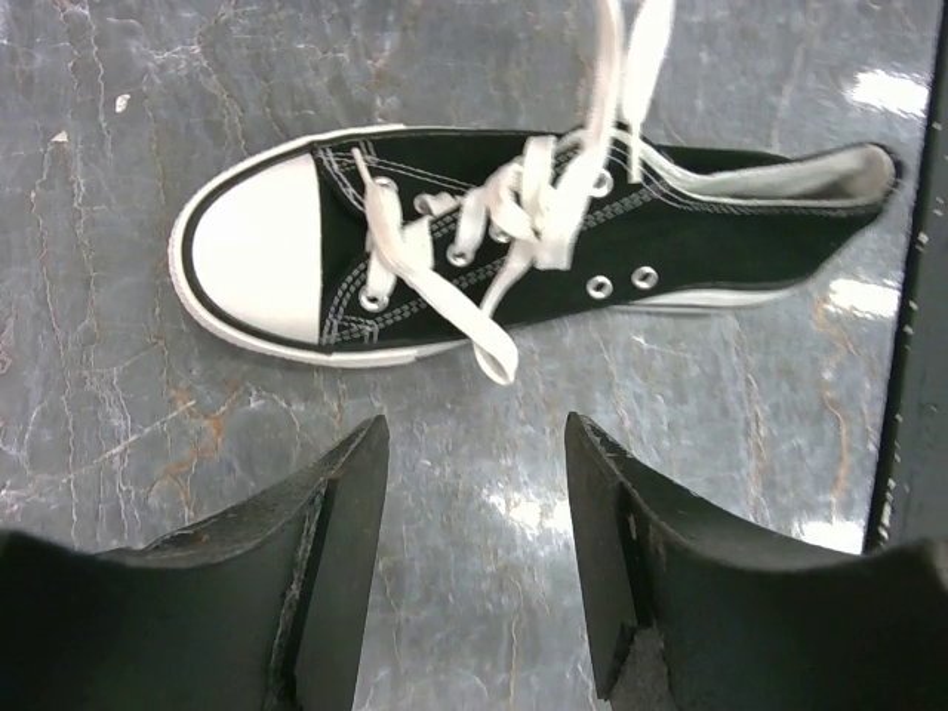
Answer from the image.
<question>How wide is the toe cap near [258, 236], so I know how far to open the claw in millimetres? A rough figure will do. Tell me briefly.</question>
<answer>I'd put it at 43 millimetres.</answer>
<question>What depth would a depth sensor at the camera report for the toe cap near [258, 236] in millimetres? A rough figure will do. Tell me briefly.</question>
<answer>Looks like 198 millimetres.</answer>
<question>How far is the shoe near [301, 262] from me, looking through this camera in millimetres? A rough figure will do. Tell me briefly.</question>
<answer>It's roughly 198 millimetres from the lens.</answer>
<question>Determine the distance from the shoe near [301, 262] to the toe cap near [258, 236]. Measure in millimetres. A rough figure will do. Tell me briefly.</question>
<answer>Straight line: 17 millimetres.</answer>
